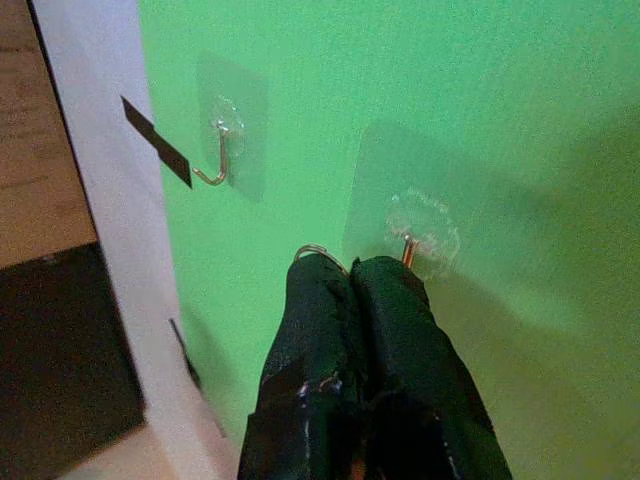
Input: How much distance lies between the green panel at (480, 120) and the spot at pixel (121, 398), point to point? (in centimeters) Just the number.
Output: 96.7
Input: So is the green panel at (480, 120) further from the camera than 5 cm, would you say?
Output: Yes.
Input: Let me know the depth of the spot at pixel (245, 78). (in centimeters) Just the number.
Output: 16.2
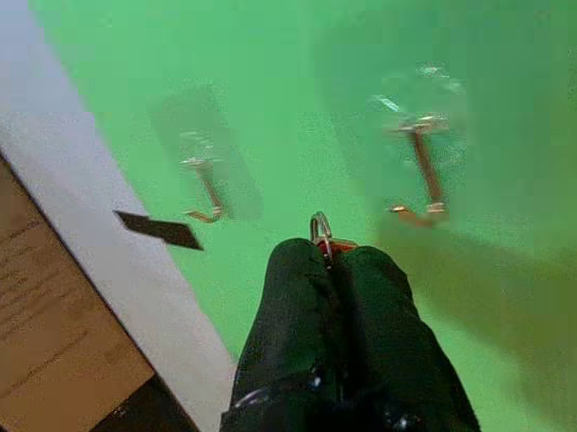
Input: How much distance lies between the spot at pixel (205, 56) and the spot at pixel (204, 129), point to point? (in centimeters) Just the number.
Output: 3.4
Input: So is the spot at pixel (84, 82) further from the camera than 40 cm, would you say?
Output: No.
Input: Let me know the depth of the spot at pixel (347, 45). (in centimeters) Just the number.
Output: 11.4
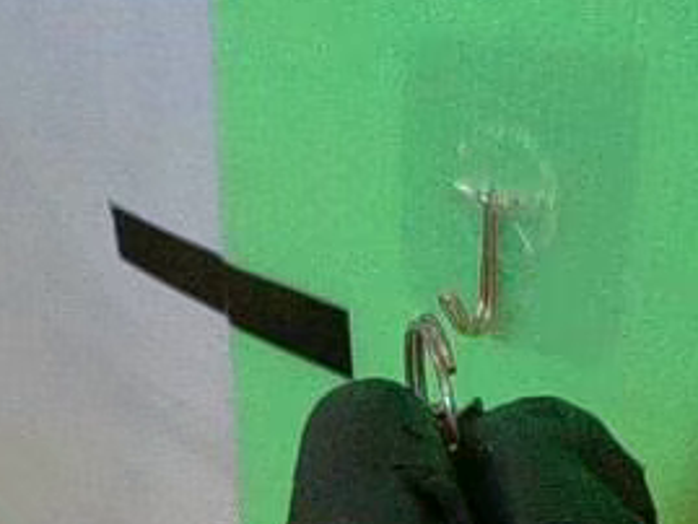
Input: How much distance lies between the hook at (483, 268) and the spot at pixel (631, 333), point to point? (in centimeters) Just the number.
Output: 3.6
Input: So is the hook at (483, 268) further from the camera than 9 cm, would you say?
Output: Yes.
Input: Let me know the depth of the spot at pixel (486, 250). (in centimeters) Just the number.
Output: 21.3
